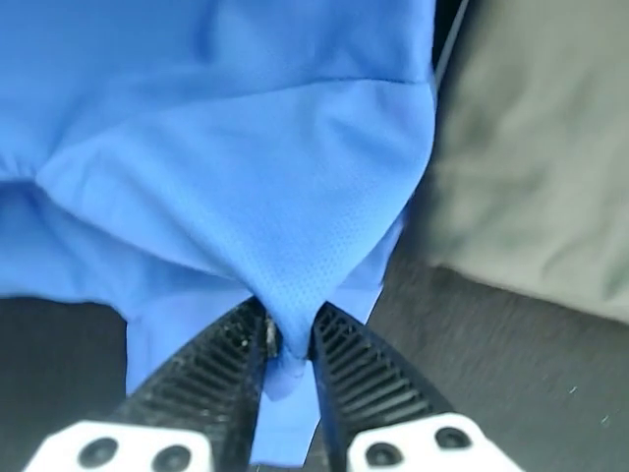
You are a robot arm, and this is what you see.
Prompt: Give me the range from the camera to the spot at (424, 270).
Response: 8.9 inches

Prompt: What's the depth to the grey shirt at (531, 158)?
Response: 7.2 inches

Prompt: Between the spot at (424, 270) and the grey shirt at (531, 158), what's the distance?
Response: 2.9 inches

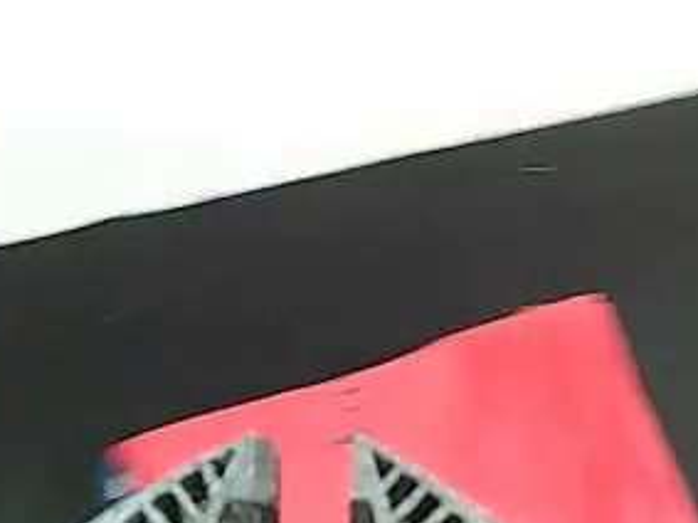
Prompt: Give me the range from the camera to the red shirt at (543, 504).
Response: 16.4 inches

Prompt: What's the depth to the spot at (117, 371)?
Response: 19.0 inches

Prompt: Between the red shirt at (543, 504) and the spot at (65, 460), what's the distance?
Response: 7.6 inches

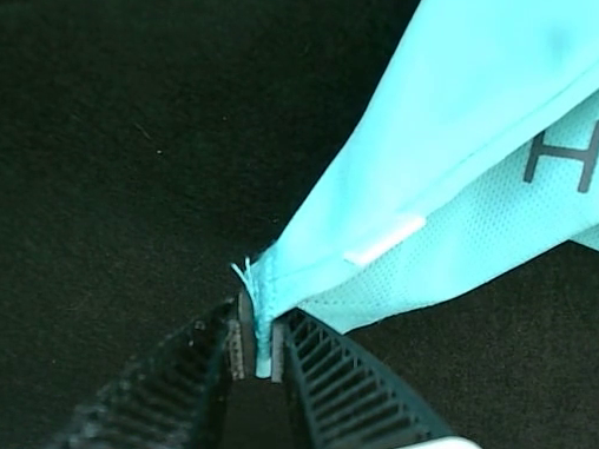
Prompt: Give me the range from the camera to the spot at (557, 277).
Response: 7.9 inches

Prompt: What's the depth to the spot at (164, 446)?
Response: 3.3 inches

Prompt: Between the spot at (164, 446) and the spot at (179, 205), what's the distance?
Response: 4.8 inches

